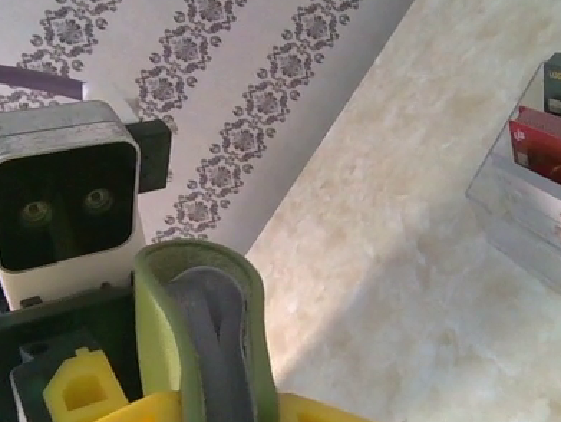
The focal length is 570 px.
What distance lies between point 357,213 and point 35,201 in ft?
1.544

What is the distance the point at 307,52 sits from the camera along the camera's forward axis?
0.775 meters

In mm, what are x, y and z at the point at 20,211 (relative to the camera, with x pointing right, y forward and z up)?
(-75, 155, 0)

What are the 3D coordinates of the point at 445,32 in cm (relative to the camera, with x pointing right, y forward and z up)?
(17.7, 63.3, 19.3)

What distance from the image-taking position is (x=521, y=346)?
0.379 m

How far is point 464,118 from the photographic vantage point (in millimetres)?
537

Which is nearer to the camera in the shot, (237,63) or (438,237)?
(438,237)

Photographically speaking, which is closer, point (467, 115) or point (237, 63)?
point (467, 115)

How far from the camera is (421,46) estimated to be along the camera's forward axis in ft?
2.166

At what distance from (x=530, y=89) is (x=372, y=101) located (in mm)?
305

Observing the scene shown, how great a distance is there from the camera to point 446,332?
0.433 m

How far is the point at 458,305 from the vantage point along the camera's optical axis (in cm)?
43.7

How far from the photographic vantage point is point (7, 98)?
67.0 centimetres

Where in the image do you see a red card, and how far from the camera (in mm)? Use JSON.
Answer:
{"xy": [557, 148], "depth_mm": 356}

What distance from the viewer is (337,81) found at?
0.800m

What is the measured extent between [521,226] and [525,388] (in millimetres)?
108

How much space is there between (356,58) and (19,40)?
44.5 cm

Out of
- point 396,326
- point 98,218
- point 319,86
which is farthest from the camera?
point 319,86
